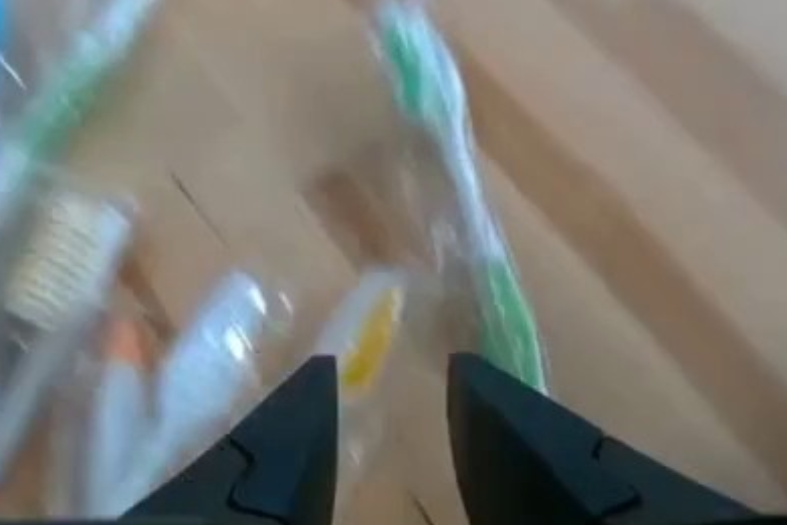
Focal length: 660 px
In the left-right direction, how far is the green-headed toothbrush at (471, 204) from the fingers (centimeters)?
right 2.1cm
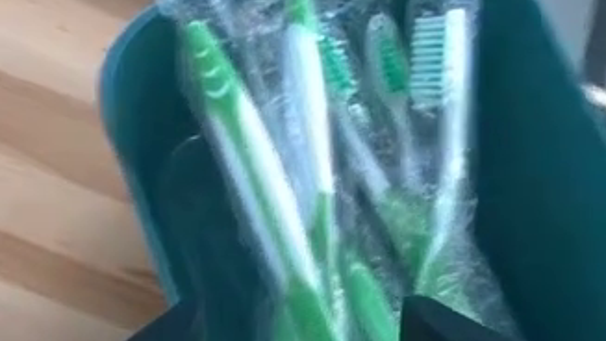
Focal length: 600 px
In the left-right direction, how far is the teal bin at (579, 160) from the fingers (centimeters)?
right 9.4cm
